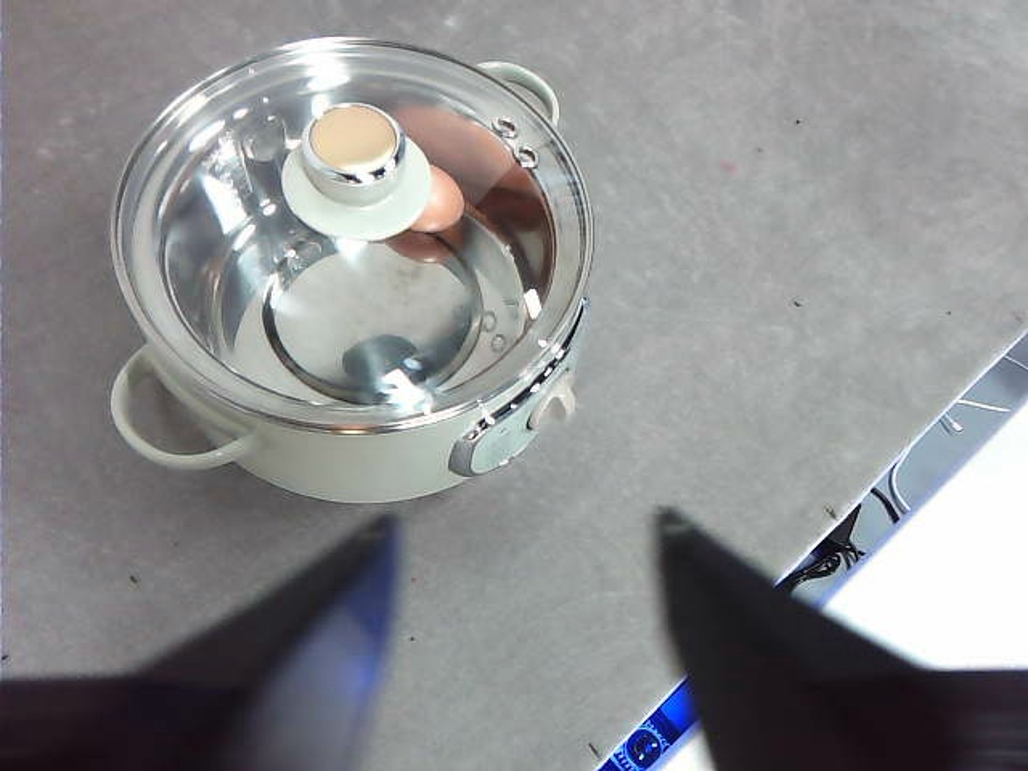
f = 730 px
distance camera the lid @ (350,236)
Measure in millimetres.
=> 337 mm
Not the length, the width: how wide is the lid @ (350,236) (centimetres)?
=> 23.9 cm
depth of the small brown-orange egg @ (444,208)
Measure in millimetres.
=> 418 mm
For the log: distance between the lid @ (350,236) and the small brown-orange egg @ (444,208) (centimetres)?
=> 9.4 cm
